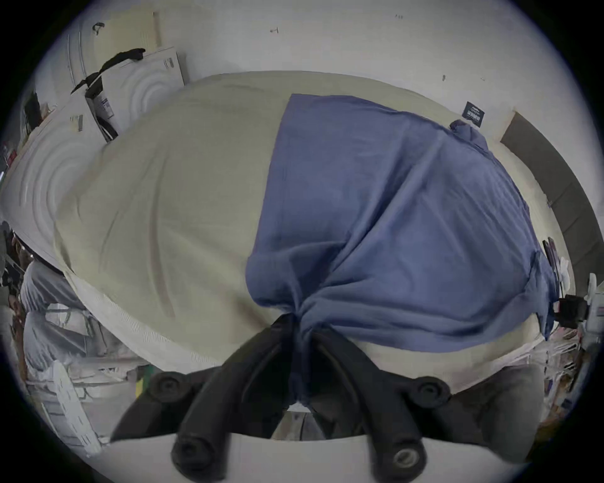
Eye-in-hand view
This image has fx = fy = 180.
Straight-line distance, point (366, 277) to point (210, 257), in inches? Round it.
Around 6 in.
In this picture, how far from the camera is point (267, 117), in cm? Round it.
Around 26 cm.
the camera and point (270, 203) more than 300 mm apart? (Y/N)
N.
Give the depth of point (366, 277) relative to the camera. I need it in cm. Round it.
Around 16 cm.
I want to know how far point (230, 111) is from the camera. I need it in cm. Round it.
Around 28 cm.
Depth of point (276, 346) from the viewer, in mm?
Around 75 mm.
